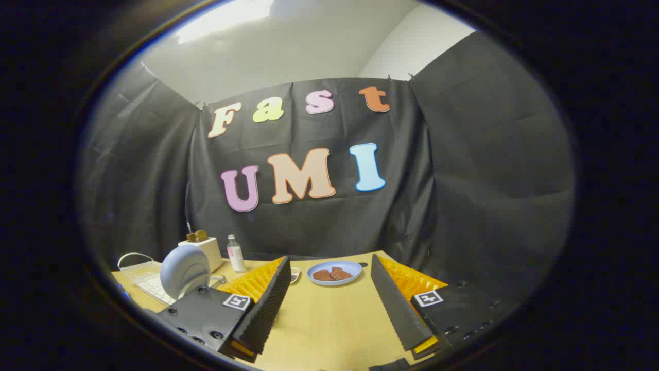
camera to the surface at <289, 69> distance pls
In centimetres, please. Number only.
164.7
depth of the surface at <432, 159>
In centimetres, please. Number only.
86.4
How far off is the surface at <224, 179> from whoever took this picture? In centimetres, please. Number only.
93.3
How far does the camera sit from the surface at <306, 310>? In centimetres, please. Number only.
32.6
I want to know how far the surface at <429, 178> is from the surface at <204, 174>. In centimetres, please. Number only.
145.0
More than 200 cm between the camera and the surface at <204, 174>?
no
